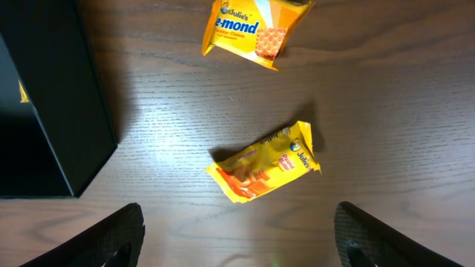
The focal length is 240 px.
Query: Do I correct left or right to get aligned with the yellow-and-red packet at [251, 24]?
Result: I'd say right.
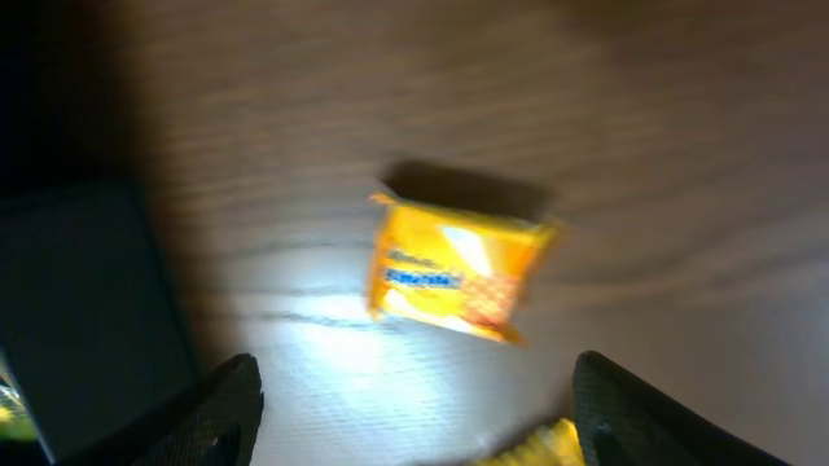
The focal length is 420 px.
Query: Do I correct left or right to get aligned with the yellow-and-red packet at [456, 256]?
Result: I'd say right.
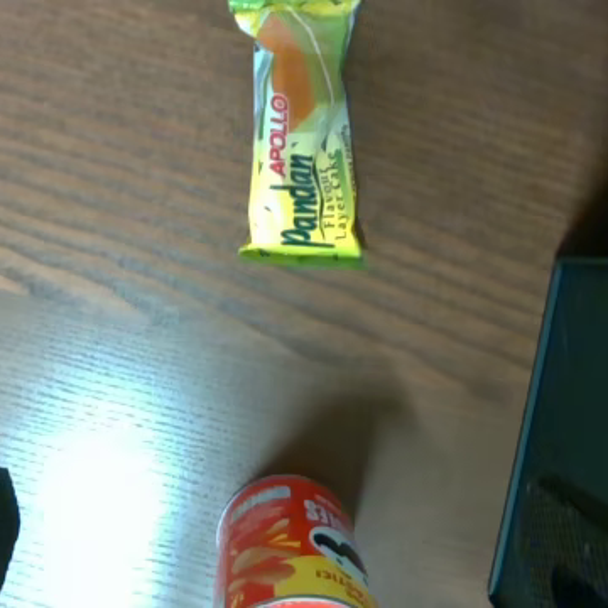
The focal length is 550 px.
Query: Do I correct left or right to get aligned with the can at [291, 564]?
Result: I'd say right.
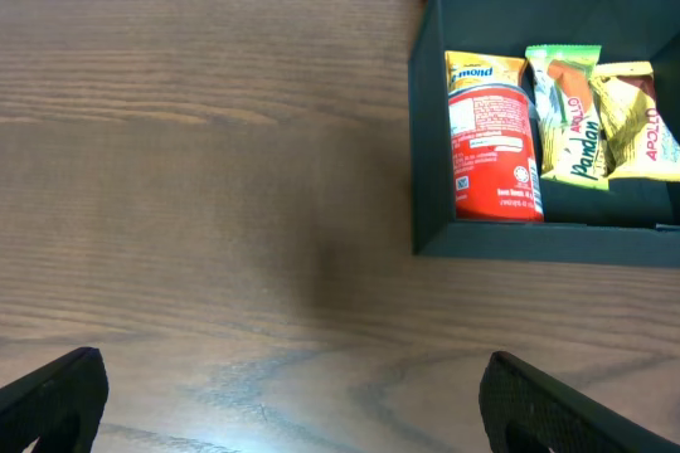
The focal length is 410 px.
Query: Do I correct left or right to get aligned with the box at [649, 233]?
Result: I'd say right.
